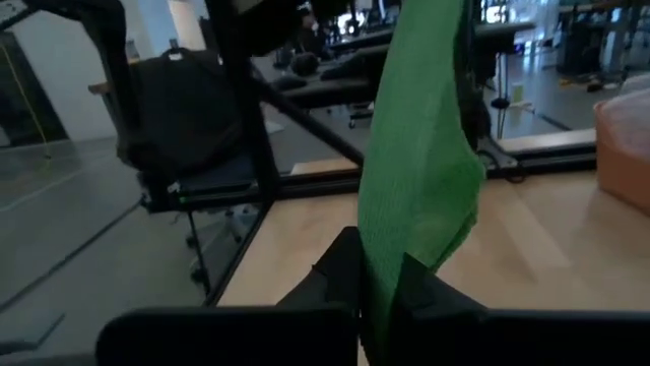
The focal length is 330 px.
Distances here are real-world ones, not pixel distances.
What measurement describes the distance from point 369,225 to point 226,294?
39.0 centimetres

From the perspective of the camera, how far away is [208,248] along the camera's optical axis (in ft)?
6.070

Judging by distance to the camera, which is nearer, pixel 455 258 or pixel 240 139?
pixel 455 258

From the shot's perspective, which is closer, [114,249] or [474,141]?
[474,141]

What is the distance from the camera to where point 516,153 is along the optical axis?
625 mm

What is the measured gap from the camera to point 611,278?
1.133 feet

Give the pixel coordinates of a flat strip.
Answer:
[421,174]

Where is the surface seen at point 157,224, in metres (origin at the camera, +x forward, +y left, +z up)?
(2.317, 1.197, -0.276)

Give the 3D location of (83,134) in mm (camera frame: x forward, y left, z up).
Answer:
(4884, 3646, 750)

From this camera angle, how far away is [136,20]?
417.2 cm

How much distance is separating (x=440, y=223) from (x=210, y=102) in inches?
72.41

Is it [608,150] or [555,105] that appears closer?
[608,150]

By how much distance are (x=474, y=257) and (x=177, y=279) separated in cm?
167.1

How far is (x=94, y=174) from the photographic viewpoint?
12.025 feet

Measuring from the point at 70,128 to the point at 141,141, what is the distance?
17.619ft

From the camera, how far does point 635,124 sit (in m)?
0.437

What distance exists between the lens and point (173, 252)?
1.955 meters

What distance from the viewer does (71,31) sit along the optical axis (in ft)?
13.685
